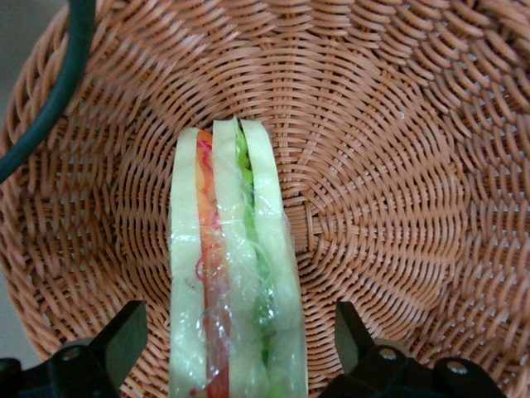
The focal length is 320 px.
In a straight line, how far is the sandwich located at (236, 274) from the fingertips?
Something like 4.6 cm.

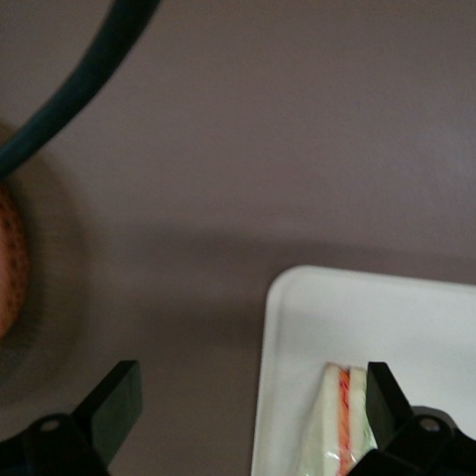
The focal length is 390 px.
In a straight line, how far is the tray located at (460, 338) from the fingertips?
Something like 21.1 cm.

